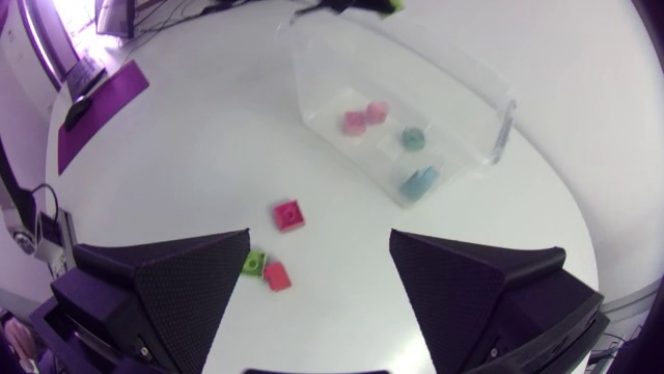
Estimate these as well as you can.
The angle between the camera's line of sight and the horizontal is 64 deg.
